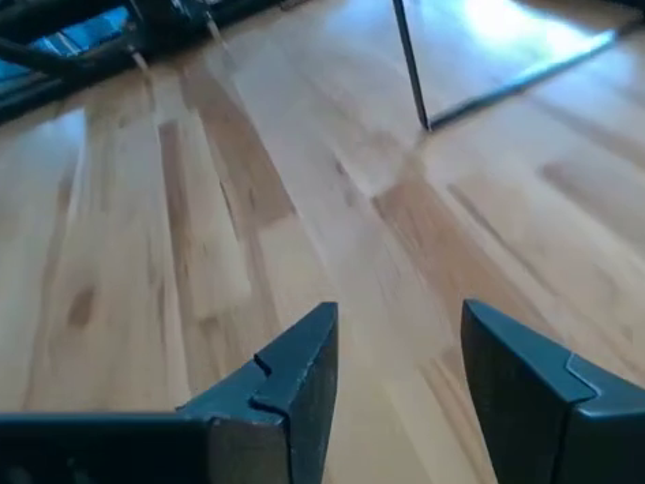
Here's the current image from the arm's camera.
Q1. The spot at pixel <92, 402> is less than 10 cm from camera, true? Write 1 for yes and 0 for no.
A1. 0

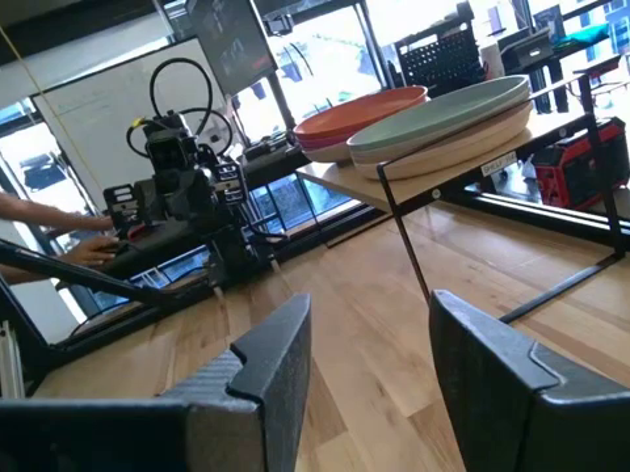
Q2. The spot at pixel <477, 258> is less than 89 cm from camera, true? Write 1 for yes and 0 for no.
A2. 1

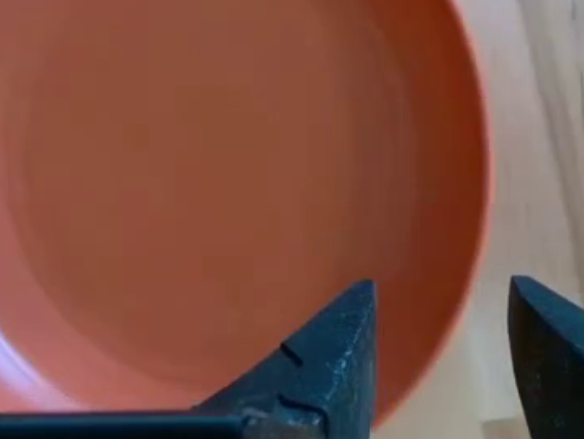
Q3. The spot at pixel <319, 87> is less than 20 cm from camera, true? Write 1 for yes and 0 for no.
A3. 1

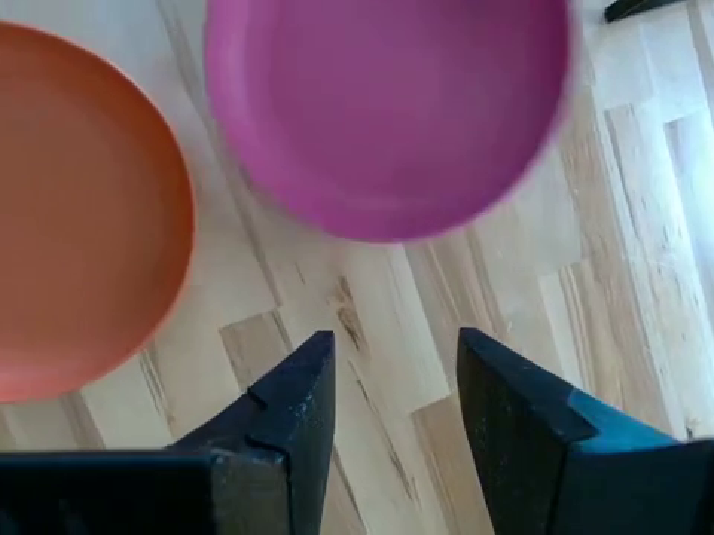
Q4. The spot at pixel <170, 244> is less than 19 cm from camera, true? Write 1 for yes and 0 for no.
A4. 0

